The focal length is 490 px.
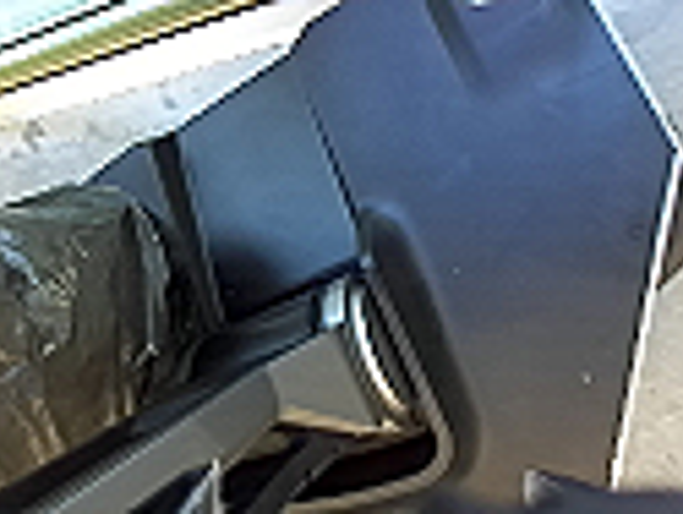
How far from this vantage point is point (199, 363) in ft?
1.342

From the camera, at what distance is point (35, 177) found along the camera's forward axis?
3.274 feet

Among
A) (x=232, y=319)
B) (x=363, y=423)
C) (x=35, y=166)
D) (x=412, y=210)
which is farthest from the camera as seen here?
(x=35, y=166)

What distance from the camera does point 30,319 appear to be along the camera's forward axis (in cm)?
30.3

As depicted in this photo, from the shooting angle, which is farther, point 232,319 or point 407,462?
point 232,319

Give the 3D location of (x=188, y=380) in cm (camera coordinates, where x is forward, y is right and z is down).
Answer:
(40.0, -12.7, 10.2)

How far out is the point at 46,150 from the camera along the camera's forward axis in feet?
3.201

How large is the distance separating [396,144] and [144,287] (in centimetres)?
24.4

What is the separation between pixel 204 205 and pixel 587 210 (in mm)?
386

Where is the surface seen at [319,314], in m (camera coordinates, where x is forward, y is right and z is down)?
(0.376, -0.017, 0.044)

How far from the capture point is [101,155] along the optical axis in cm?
92.1

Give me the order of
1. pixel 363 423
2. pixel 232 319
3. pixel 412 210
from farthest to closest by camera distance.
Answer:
1. pixel 232 319
2. pixel 412 210
3. pixel 363 423

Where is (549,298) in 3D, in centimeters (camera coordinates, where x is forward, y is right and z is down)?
(37.5, 15.1, 3.0)

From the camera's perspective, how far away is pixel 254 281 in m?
0.519

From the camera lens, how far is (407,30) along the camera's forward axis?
43.6 centimetres

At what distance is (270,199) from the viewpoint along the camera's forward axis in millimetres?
517

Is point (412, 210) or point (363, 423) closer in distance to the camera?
point (363, 423)

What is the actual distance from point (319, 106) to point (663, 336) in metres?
0.477

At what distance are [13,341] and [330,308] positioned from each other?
0.694ft

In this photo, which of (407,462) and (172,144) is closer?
(407,462)

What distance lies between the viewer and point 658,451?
24.07 inches

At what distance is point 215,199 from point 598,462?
43.1 centimetres

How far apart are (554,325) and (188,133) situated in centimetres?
44.6
